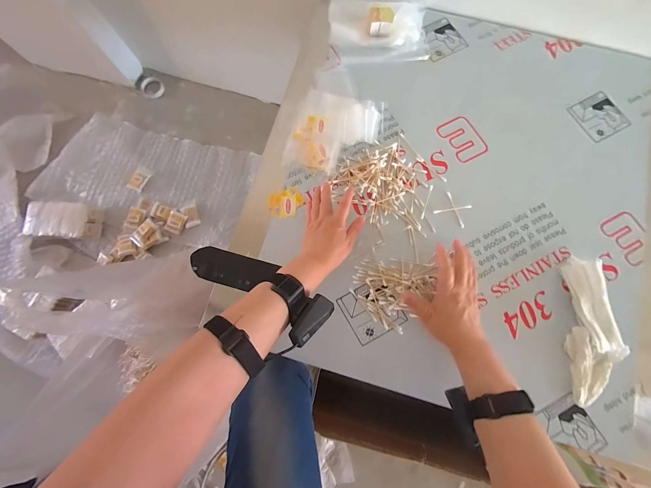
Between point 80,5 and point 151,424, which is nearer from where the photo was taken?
point 151,424

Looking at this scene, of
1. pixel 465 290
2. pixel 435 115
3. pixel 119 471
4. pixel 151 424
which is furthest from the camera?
pixel 435 115

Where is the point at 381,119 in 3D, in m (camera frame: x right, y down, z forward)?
(0.113, -0.249, 0.551)

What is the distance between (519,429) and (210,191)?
102.1cm

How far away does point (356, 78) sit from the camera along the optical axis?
572 millimetres

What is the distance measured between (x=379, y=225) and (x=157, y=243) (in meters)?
0.806

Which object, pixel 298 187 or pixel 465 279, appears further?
pixel 298 187

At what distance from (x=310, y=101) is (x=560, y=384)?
67.5 cm

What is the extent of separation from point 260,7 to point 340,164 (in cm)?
76.7

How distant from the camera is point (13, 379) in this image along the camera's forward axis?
0.892m

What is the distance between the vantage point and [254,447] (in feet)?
1.247

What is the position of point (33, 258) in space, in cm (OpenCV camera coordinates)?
(-98.6, 4.8, 92.9)

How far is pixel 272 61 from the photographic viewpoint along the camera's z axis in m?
1.023

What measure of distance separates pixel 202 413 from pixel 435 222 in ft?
1.479

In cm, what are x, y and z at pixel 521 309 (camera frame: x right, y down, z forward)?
(34.1, 11.4, 47.8)

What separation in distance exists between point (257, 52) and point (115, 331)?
40.19 inches

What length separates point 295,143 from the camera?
0.532 meters

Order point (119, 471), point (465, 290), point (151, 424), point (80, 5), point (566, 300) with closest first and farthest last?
point (119, 471) → point (151, 424) → point (465, 290) → point (566, 300) → point (80, 5)

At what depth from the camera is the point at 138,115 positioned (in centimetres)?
104.6

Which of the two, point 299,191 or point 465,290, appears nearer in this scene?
point 465,290

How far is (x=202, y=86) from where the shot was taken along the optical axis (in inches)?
43.05

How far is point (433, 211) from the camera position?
0.512 metres

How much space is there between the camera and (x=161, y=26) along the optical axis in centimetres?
93.9
